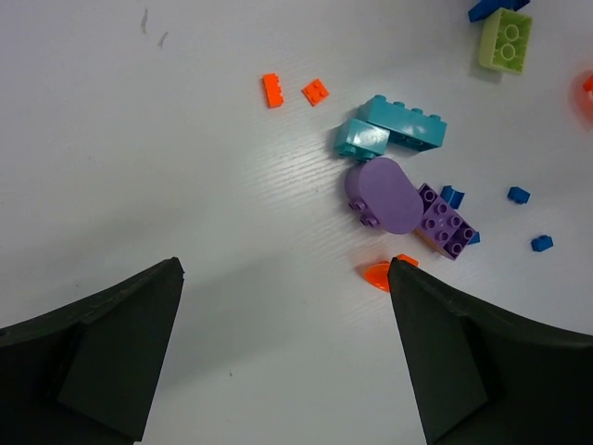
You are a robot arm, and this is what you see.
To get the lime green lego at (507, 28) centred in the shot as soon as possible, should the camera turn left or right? right
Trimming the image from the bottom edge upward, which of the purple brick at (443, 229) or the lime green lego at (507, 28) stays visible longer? the lime green lego
